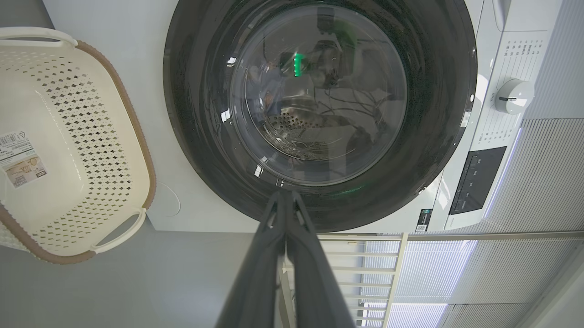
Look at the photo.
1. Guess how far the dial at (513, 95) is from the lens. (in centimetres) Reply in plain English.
Measured from the camera, the dial at (513, 95) is 29.3 centimetres away.
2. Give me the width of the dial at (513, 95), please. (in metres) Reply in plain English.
To grasp the dial at (513, 95), the gripper must open about 0.047 metres.
